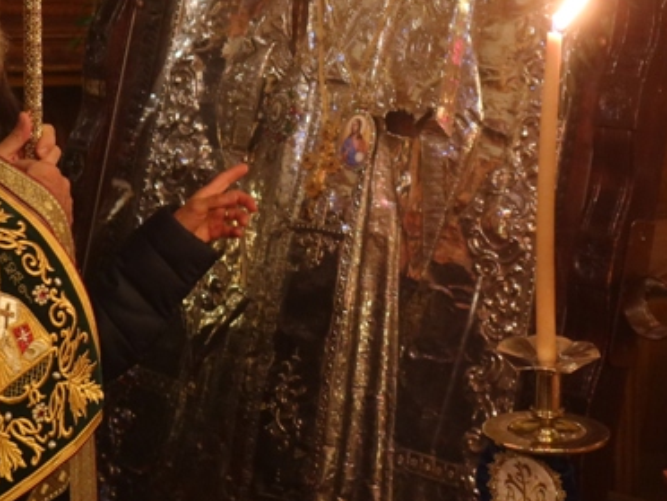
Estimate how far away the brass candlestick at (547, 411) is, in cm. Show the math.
Endpoints: (483, 428), (603, 427)
Actual size ≈ 12.9 cm
Size in the image = √((603 − 483)² + (428 − 427)²) = 120 px
Focal length ≈ 1560 px
Distance = focal length × actual size ÷ size in the image = 1560 × 12.9 ÷ 120 = 167.7 cm
